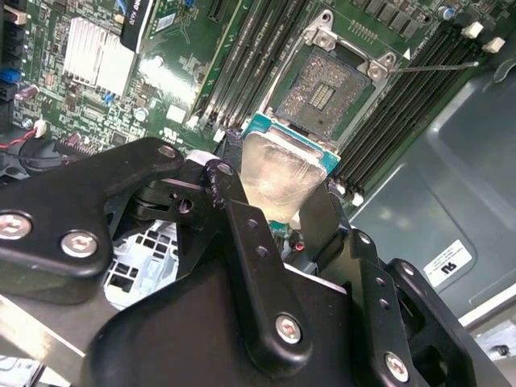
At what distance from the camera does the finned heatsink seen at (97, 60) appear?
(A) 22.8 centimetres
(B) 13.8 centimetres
(A) 22.8 centimetres
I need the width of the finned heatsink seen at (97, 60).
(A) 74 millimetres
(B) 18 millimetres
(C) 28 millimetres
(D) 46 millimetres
(D) 46 millimetres
